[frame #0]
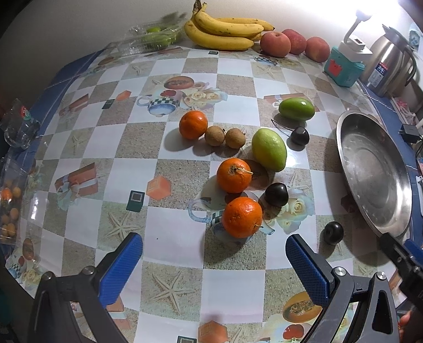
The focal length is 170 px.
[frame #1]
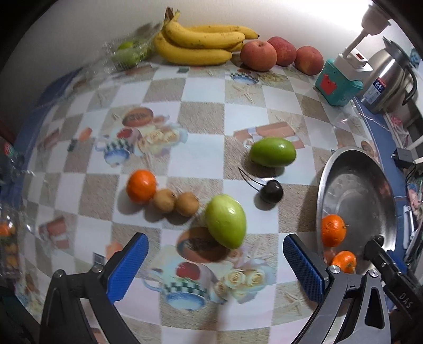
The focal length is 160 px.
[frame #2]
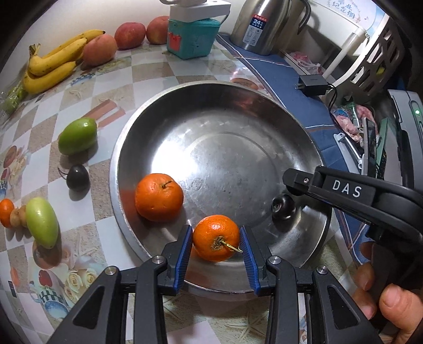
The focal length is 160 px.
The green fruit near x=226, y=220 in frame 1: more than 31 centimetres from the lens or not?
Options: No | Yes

No

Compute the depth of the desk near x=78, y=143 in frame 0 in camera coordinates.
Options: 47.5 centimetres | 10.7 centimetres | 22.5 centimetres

22.5 centimetres

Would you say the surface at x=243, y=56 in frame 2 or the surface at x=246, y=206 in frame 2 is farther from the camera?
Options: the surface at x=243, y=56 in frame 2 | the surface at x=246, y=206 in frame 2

the surface at x=243, y=56 in frame 2

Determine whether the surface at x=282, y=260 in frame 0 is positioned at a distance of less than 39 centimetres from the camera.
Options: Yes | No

Yes

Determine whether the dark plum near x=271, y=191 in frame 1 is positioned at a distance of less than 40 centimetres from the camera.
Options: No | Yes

Yes

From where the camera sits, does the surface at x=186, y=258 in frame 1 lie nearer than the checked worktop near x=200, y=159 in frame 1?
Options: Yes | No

Yes

